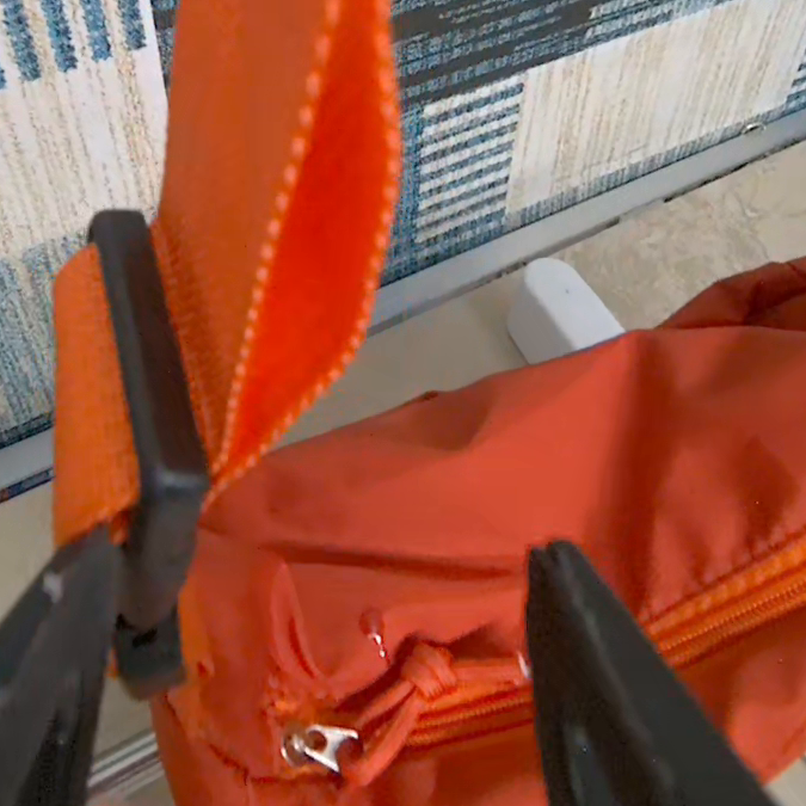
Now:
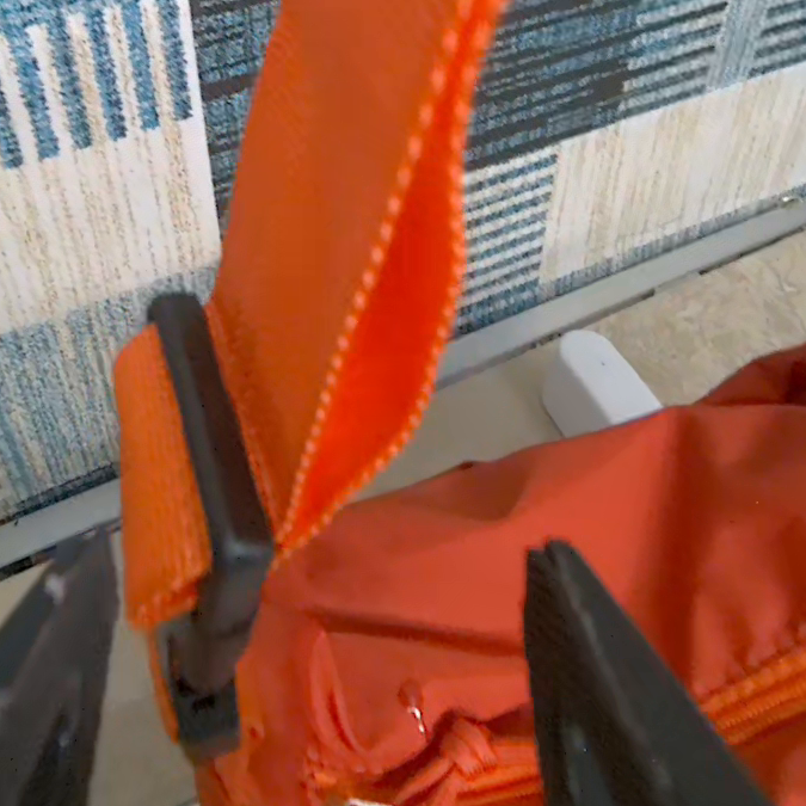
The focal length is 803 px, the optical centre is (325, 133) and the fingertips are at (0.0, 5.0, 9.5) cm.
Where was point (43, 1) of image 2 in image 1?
out of view
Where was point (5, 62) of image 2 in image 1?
out of view
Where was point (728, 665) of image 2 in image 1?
[686, 582]
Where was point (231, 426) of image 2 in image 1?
[170, 352]
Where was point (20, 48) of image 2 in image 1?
out of view
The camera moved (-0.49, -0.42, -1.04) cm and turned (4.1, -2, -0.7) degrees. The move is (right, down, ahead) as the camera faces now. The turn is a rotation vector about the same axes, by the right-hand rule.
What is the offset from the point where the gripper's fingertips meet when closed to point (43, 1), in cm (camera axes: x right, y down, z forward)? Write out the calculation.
Same point in image 1: out of view, so can't triangulate
Depth by eye ≈ 29.7 cm
Right of the camera ≈ -10.4 cm
Down from the camera ≈ -4.5 cm
Offset = (right, down, depth) - fingertips = (-10.4, -4.5, 29.7) - (0.0, 5.0, 9.5) = (-10.4, -9.5, 20.2) cm
Between the fingers? no
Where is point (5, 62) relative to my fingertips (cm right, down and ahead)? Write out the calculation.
Same point in image 1: out of view, so can't triangulate
Depth by eye ≈ 30.2 cm
Right of the camera ≈ -12.0 cm
Down from the camera ≈ -2.5 cm
Offset = (right, down, depth) - fingertips = (-12.0, -2.5, 30.2) - (0.0, 5.0, 9.5) = (-12.0, -7.5, 20.7) cm
Between the fingers? no
